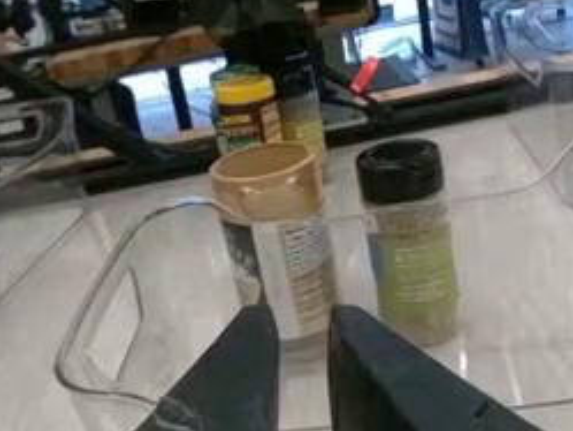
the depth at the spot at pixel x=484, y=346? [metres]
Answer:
approx. 0.389 metres
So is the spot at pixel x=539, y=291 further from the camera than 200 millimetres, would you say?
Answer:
yes
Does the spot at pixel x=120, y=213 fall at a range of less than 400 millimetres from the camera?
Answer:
no
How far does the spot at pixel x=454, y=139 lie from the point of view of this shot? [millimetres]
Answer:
approx. 707 millimetres
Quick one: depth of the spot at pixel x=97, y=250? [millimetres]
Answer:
approx. 603 millimetres
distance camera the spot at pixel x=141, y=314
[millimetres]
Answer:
approx. 482 millimetres
